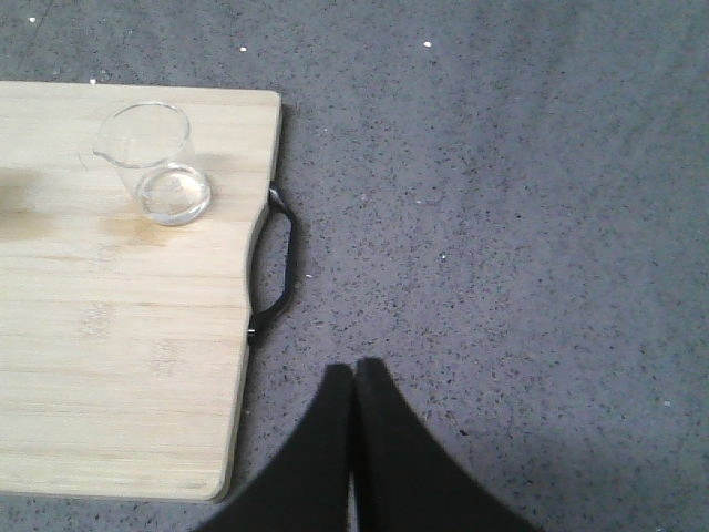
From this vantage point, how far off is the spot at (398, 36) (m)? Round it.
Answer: Roughly 0.46 metres.
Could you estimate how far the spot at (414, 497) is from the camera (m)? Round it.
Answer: 0.07 metres, roughly.
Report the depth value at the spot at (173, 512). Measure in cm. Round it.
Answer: The spot at (173, 512) sits about 27 centimetres away.
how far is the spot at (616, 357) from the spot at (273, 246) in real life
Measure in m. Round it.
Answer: My estimate is 0.22 metres.
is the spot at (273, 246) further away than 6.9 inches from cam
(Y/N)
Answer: Y.
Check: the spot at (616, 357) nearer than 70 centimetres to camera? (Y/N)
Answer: Y.
